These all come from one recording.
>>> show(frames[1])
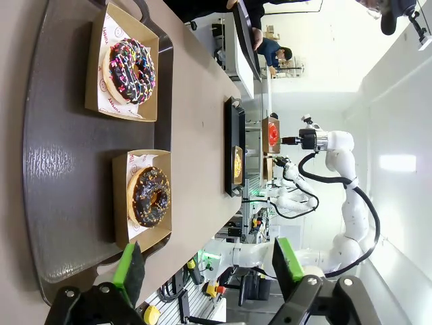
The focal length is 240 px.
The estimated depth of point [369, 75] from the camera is 336 centimetres.
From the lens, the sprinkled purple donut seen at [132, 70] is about 29 centimetres away.
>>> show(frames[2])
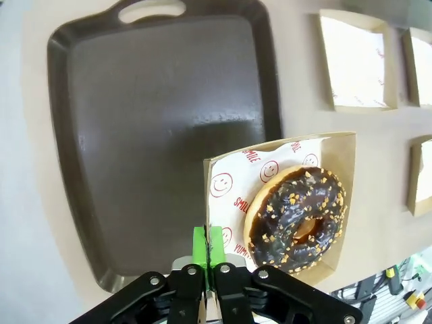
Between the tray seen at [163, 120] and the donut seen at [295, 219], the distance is 20 centimetres.
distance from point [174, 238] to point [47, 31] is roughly 35 centimetres
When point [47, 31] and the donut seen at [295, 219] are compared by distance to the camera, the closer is the donut seen at [295, 219].
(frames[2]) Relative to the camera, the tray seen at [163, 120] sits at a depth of 30 centimetres.
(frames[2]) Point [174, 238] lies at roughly 33 centimetres from the camera.
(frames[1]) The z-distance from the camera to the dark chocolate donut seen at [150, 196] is 35 centimetres.
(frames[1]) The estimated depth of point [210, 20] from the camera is 358 centimetres.
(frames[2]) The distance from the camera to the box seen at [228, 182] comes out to 16 centimetres.
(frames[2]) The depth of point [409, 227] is 39 centimetres.
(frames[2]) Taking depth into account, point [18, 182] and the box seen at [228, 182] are 34 centimetres apart.
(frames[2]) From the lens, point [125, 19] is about 26 centimetres away.
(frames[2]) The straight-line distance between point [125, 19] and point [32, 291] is 50 centimetres.
